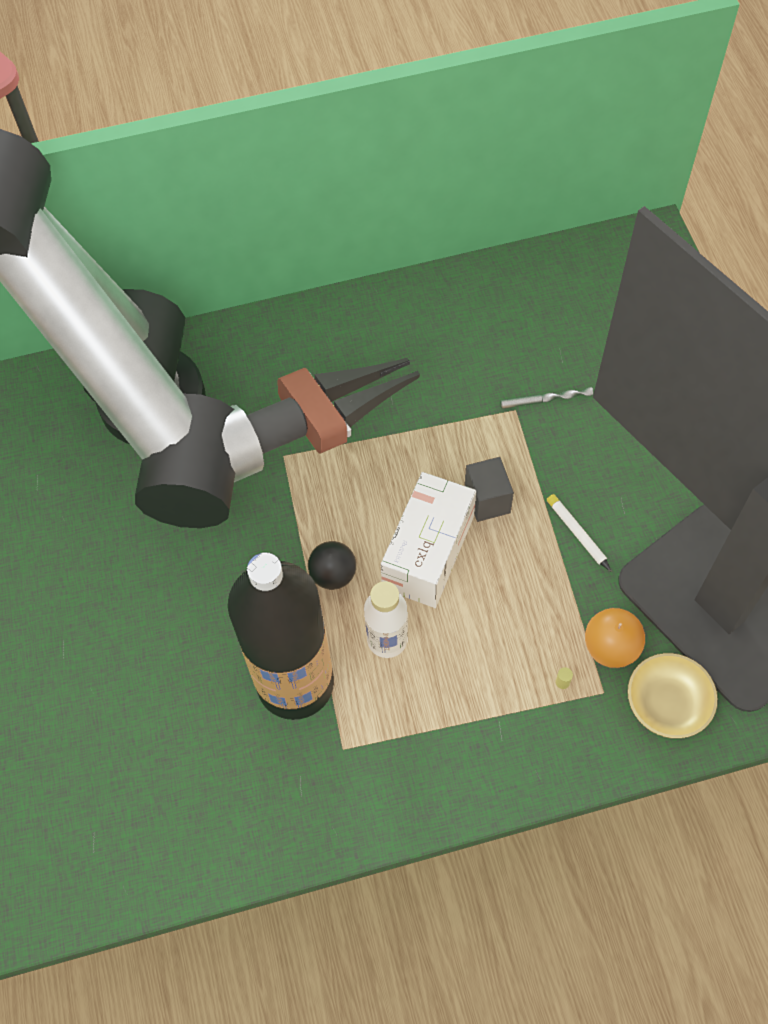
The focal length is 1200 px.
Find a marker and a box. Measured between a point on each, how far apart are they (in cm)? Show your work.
Marker: pixel (578, 531), depth ≈ 141.9 cm
Box: pixel (428, 539), depth ≈ 135.4 cm
Offset across the image ≈ 18.0 cm
Depth offset = 141.9 − 135.4 = 6.5 cm
Distance = √(offset across the image² + depth offset²) = √(18.0² + 6.5²) = 19.1 cm
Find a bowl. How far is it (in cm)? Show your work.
Pixel: (672, 695)
Opposite edges: (629, 696), (716, 696)
Apparent size = 716 − 629 = 87 px
True size ≈ 9.4 cm
Depth = focal length × true size / apparent size = 1200 × 9.4 / 87 = 129.7 cm
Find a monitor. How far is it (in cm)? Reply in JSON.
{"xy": [710, 439], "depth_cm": 119.9}
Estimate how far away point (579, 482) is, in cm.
146.2
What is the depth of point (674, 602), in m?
1.38
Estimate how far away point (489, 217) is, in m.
1.58
